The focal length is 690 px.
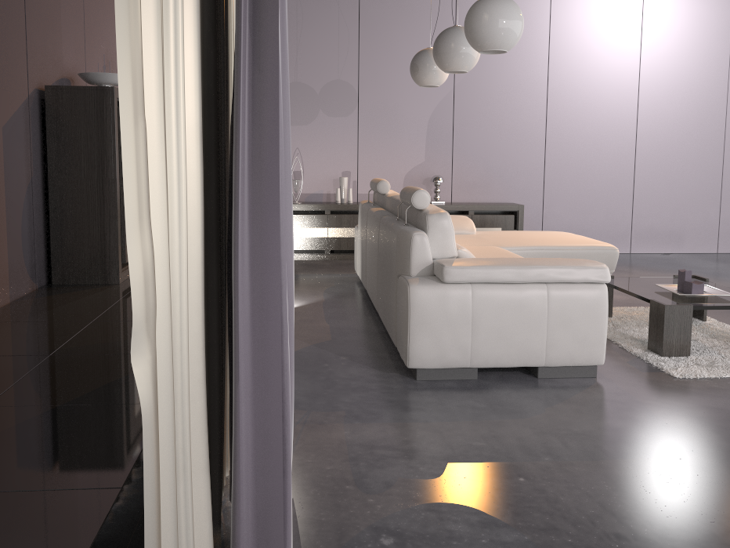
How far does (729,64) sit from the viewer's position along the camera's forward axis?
24.2ft

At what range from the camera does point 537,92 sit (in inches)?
284

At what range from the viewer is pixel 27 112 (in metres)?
3.50

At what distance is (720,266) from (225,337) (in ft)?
20.1

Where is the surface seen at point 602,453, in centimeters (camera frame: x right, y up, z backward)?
(82, -62, -244)

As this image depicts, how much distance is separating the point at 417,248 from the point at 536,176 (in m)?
4.51

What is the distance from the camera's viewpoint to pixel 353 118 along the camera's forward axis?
709 cm

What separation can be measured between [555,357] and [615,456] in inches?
32.5

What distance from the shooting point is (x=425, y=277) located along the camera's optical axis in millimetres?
3244

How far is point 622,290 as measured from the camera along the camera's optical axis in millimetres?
4035

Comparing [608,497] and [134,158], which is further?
[608,497]

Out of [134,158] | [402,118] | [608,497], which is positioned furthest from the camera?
[402,118]

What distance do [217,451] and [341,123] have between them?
5700 mm

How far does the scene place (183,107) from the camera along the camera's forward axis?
120 centimetres

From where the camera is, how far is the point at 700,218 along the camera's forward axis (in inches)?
300

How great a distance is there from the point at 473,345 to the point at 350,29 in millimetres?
4751

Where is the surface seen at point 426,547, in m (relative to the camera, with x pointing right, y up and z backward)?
(0.16, -0.71, -1.85)

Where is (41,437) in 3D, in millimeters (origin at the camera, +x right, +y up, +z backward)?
(-810, -408, -1758)

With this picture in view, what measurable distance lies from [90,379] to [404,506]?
1.05m

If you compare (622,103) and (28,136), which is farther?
(622,103)

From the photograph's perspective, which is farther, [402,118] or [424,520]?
[402,118]

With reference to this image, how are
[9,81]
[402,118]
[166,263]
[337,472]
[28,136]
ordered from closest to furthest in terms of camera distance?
[166,263] < [337,472] < [9,81] < [28,136] < [402,118]

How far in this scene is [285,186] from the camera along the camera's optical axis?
164 centimetres
